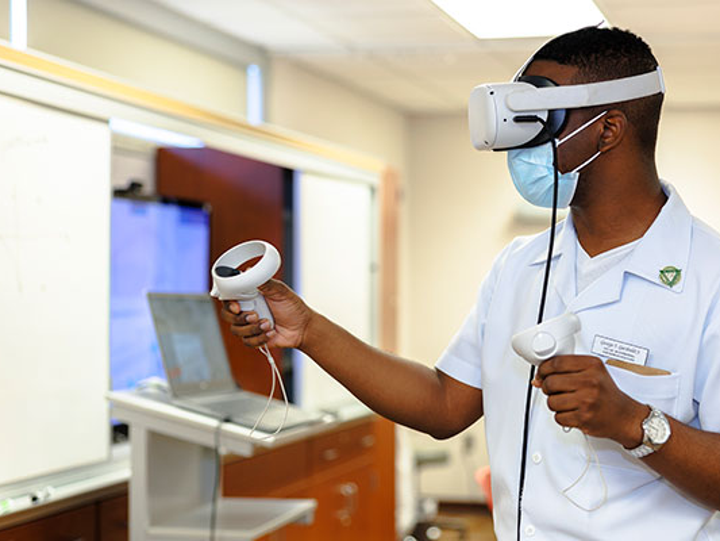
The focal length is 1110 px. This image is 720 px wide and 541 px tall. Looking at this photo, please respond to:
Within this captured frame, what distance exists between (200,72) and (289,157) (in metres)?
0.62

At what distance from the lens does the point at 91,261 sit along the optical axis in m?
3.21

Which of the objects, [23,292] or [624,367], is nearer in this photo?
[624,367]

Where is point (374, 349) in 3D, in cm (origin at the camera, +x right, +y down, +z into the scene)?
(2, 12, 168)

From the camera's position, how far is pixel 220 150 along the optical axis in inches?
168

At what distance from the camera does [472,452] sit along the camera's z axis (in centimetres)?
744

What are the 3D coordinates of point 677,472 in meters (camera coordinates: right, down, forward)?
(0.38, 0.24, 1.32)

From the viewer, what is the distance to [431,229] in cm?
758

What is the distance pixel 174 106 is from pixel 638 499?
246 centimetres

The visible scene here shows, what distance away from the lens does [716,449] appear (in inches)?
52.5

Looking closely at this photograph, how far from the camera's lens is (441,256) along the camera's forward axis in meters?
7.57

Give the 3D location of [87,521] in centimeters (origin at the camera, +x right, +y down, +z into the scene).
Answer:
(-76, 70, 313)

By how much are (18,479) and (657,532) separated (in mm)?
1963

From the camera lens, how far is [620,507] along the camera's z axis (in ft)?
4.85

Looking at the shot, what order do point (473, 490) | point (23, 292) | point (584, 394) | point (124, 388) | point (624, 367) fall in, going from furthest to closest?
point (473, 490), point (124, 388), point (23, 292), point (624, 367), point (584, 394)

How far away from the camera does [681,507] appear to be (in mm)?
1472

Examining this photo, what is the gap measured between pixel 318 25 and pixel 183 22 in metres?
0.55

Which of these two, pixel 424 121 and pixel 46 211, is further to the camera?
pixel 424 121

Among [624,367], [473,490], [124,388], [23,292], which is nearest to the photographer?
[624,367]

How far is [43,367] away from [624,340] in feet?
6.45

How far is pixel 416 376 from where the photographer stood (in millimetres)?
1700

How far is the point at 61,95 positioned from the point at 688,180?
16.1 feet

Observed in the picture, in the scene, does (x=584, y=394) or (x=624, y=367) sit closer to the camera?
(x=584, y=394)
